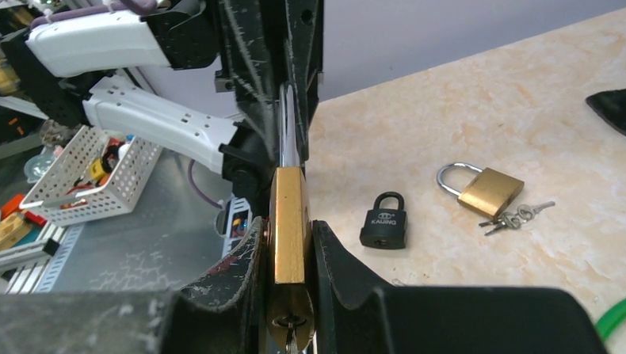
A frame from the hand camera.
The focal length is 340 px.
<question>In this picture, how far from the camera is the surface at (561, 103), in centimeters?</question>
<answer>It's roughly 51.5 centimeters from the lens.</answer>
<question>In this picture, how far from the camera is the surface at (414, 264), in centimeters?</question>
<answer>It's roughly 41.8 centimeters from the lens.</answer>
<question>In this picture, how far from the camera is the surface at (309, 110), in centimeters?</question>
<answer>It's roughly 19.8 centimeters from the lens.</answer>
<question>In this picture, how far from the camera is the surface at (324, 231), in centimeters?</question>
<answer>It's roughly 12.4 centimeters from the lens.</answer>
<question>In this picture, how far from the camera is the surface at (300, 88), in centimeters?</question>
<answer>It's roughly 19.0 centimeters from the lens.</answer>
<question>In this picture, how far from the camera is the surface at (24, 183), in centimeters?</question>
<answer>It's roughly 262.5 centimeters from the lens.</answer>
